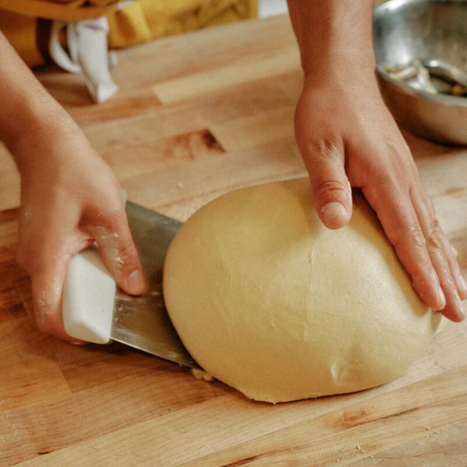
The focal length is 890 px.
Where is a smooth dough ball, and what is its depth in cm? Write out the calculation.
Pixel: (292, 295)
Opposite edges: (168, 253), (427, 342)
Size in the image = sqrt((427 - 168)**2 + (342 - 253)**2) = 274 px
Actual size ~ 16.9 cm
Depth = focal length * actual size / size in the image = 890 * 16.9 / 274 = 54.9 cm
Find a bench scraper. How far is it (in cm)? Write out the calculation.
Pixel: (118, 306)
Opposite edges: (120, 341), (134, 204)
Size in the image = sqrt((134 - 120)**2 + (341 - 204)**2) = 138 px
Actual size ~ 8.9 cm
Depth = focal length * actual size / size in the image = 890 * 8.9 / 138 = 57.4 cm
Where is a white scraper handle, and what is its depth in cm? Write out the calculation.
Pixel: (89, 298)
Opposite edges: (86, 250), (90, 341)
Size in the image = sqrt((90 - 86)**2 + (341 - 250)**2) = 91 px
Actual size ~ 5.6 cm
Depth = focal length * actual size / size in the image = 890 * 5.6 / 91 = 54.8 cm
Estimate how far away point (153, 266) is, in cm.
61.1
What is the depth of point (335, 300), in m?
0.537
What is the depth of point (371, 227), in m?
0.563
